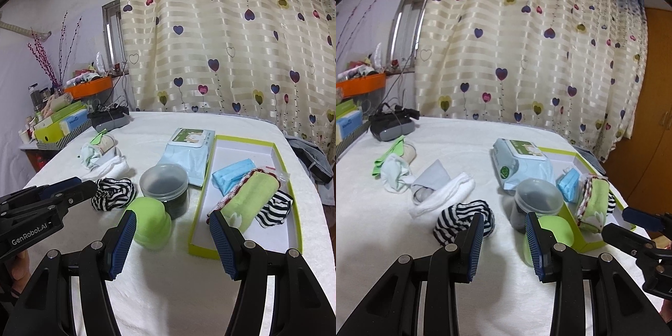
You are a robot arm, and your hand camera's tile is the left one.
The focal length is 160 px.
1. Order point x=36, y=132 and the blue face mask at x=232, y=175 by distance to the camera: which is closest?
The blue face mask at x=232, y=175.
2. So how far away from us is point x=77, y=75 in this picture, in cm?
About 72.1 cm.
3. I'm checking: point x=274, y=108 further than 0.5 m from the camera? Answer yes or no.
Yes.
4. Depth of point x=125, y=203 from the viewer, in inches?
About 10.3 in.
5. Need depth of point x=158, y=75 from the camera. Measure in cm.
About 67.3 cm.
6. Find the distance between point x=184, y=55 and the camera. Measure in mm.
About 597 mm.
